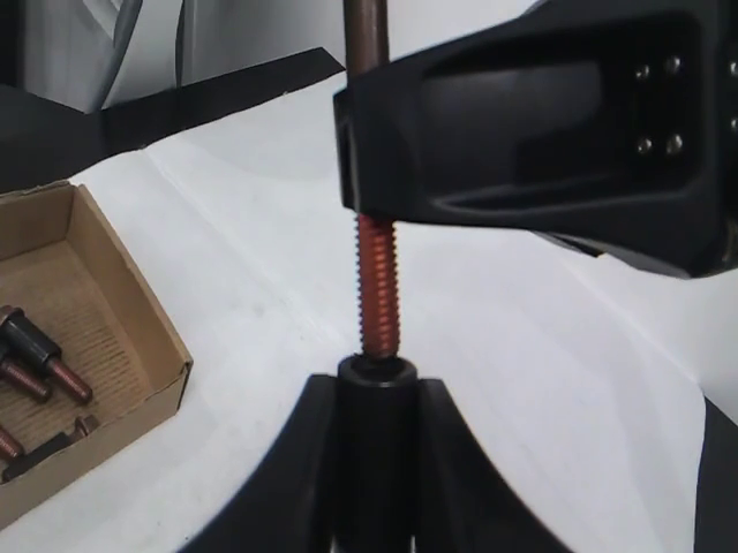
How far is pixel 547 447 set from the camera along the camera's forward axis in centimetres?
44.3

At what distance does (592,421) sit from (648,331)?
0.14 meters

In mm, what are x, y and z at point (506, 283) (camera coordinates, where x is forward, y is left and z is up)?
(560, -135, -31)

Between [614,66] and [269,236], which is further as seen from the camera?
[269,236]

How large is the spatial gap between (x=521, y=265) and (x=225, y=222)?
304mm

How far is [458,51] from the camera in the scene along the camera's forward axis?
10.0 cm

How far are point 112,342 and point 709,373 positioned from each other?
0.52 m

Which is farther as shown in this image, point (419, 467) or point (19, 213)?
point (19, 213)

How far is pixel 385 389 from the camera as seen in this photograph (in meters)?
0.10

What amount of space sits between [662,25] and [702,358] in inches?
20.92

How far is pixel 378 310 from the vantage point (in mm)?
115

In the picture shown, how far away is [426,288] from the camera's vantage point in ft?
1.68

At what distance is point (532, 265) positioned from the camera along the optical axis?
1.950ft

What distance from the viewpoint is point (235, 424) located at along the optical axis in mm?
364

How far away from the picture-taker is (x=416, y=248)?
0.55m

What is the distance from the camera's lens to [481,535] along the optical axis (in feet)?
0.24

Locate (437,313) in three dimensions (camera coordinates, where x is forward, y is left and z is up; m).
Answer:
(0.497, -0.059, -0.054)

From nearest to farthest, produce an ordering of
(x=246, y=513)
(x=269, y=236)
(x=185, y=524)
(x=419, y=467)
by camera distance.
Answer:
(x=246, y=513), (x=419, y=467), (x=185, y=524), (x=269, y=236)

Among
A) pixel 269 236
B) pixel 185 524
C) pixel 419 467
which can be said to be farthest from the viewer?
pixel 269 236

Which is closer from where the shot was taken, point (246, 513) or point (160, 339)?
point (246, 513)

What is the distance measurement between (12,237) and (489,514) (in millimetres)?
386

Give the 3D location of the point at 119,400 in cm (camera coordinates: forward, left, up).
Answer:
(34.5, 15.0, -8.9)

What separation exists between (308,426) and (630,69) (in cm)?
8.5
